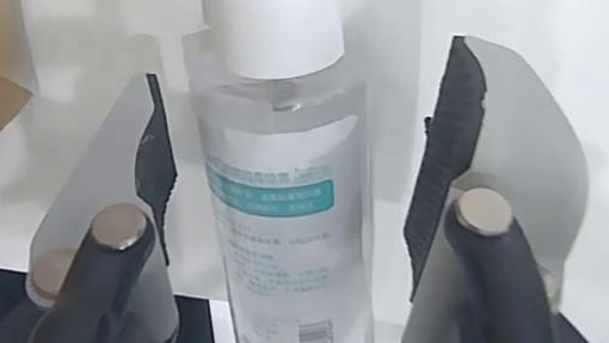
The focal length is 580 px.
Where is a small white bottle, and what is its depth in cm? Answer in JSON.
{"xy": [281, 106], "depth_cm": 10.7}
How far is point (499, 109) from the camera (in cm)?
9.3
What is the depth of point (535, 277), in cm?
7.4
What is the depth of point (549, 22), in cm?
13.2
